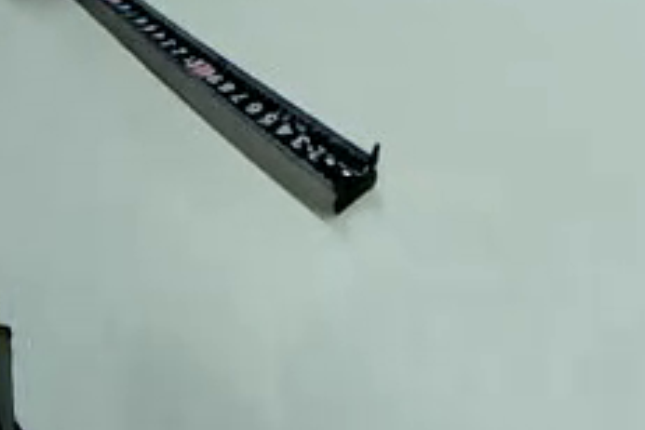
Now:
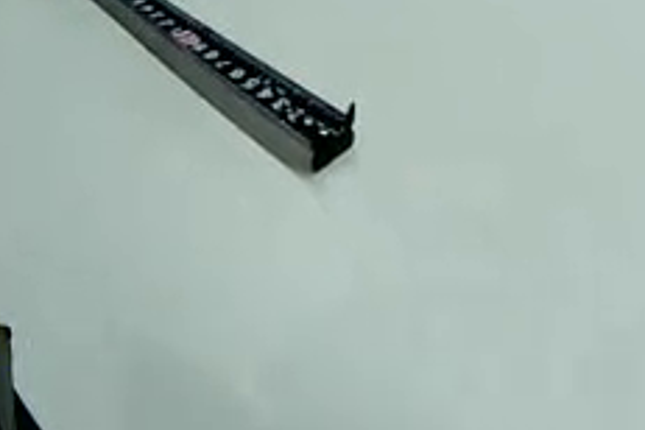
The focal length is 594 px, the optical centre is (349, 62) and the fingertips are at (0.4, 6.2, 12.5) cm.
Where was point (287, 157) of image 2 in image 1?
[308, 198]
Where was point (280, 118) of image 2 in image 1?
[301, 157]
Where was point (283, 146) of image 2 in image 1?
[304, 186]
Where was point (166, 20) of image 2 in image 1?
[178, 49]
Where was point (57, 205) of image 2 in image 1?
[66, 240]
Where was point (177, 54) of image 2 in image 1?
[191, 85]
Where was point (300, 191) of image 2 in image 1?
[320, 232]
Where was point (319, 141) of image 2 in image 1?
[342, 182]
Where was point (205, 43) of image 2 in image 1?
[220, 74]
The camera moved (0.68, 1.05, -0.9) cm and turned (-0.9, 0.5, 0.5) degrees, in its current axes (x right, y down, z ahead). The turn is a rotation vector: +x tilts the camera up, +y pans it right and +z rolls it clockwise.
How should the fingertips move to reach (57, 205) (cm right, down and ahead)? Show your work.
Same point in image 1: (66, 240)
Lens distortion: too large to triangulate
Depth ≈ 22.2 cm
Right of the camera ≈ -12.2 cm
Down from the camera ≈ 6.0 cm
Offset = (right, down, depth) - fingertips = (-12.2, 6.0, 22.2) - (0.4, 6.2, 12.5) = (-12.6, -0.2, 9.7) cm
Would the fingertips close on that exact spot? no
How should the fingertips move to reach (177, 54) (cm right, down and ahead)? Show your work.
Same point in image 1: (191, 85)
Lens distortion: small
Corrected for the turn = (191, 85) rotated by (0.9, -0.5, -0.5) degrees = (186, 77)
Shift in y = 77 - 54 = 23 px
Pixels from centre = 77 - 62 = 15 px
Depth = (focal length * move down - pixels from centre * move ahead) / shift = (594 * 1.05 - 15 * (-0.9)) / 23 = (623.7 - (-13.5)) / 23 = 637.2 / 23 = 27.7 cm
Right of the camera ≈ -8.3 cm
Down from the camera ≈ -0.4 cm
Offset = (right, down, depth) - fingertips = (-8.3, -0.4, 27.7) - (0.4, 6.2, 12.5) = (-8.7, -6.6, 15.2) cm
Would the fingertips close on that exact spot? no
